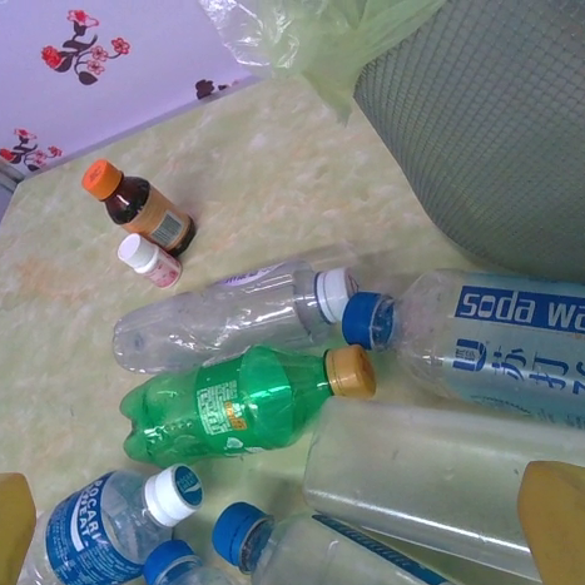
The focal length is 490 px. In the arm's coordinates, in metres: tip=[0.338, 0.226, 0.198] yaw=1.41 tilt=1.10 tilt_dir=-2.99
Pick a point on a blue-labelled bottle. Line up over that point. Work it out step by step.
Blue-labelled bottle: pixel (307, 556)
Where the gripper would land: (456, 551)
Offset right in the picture ≈ -0.064 m
Offset up in the picture ≈ 0.003 m
Picture right, in the arm's axes = (cos(yaw), sin(yaw)) = (cos(1.41), sin(1.41)) = (0.160, 0.987)
Picture up, in the arm's axes = (-sin(yaw), cos(yaw)) = (-0.987, 0.160)
Move = offset right × picture right + offset up × picture up = -0.064 × (0.160, 0.987) + 0.003 × (-0.987, 0.160) = (-0.013, -0.063) m
Goal = tip + move = (0.338, 0.226) + (-0.013, -0.063) = (0.325, 0.163) m
Distance to move = √((-0.013)² + (-0.063)²) = 0.064 m
Lined up already (within 0.02 m)? 0.064 ≥ 0.02, so no
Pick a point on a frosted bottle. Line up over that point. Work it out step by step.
Frosted bottle: pixel (439, 482)
Where the gripper would land: (456, 551)
Offset right in the picture ≈ 0.000 m
Offset up in the picture ≈ 0.024 m
Picture right, in the arm's axes = (cos(yaw), sin(yaw)) = (cos(1.41), sin(1.41)) = (0.160, 0.987)
Picture up, in the arm's axes = (-sin(yaw), cos(yaw)) = (-0.987, 0.160)
Move = offset right × picture right + offset up × picture up = 0.000 × (0.160, 0.987) + 0.024 × (-0.987, 0.160) = (-0.024, 0.004) m
Goal = tip + move = (0.338, 0.226) + (-0.024, 0.004) = (0.314, 0.230) m
Distance to move = √((-0.024)² + 0.004²) = 0.024 m
Lined up already (within 0.02 m)? 0.024 ≥ 0.02, so no
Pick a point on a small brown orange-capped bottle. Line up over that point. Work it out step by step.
Small brown orange-capped bottle: pixel (138, 207)
Where the gripper would land: (456, 551)
Offset right in the picture ≈ -0.186 m
Offset up in the picture ≈ 0.262 m
Picture right, in the arm's axes = (cos(yaw), sin(yaw)) = (cos(1.41), sin(1.41)) = (0.160, 0.987)
Picture up, in the arm's axes = (-sin(yaw), cos(yaw)) = (-0.987, 0.160)
Move = offset right × picture right + offset up × picture up = -0.186 × (0.160, 0.987) + 0.262 × (-0.987, 0.160) = (-0.288, -0.142) m
Goal = tip + move = (0.338, 0.226) + (-0.288, -0.142) = (0.050, 0.084) m
Distance to move = √((-0.288)² + (-0.142)²) = 0.321 m
Lined up already (within 0.02 m)? 0.321 ≥ 0.02, so no
